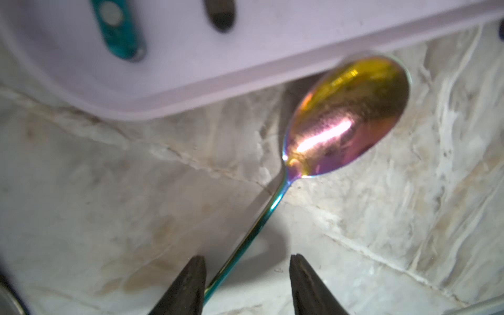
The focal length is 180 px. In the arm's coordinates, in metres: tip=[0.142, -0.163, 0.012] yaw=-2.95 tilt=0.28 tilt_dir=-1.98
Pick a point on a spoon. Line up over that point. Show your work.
Spoon: at (349, 110)
Going straight down, the gripper lands at: (248, 258)
Offset right in the image ≈ 0.038 m
Offset up in the image ≈ 0.074 m
Image right, in the arm's axes = (cos(yaw), sin(yaw)) = (cos(-2.95), sin(-2.95)) = (-0.982, -0.190)
Image up, in the arm's axes = (-sin(yaw), cos(yaw)) = (0.190, -0.982)
Move = offset right × image right + offset up × image up = 0.038 × (-0.982, -0.190) + 0.074 × (0.190, -0.982) = (-0.023, -0.080) m
Target = tip + move = (0.142, -0.163) + (-0.023, -0.080) = (0.119, -0.243) m
Length of the move = √((-0.023)² + (-0.080)²) = 0.083 m
Lined up before the move (within 0.02 m)? 0.083 ≥ 0.02, so no
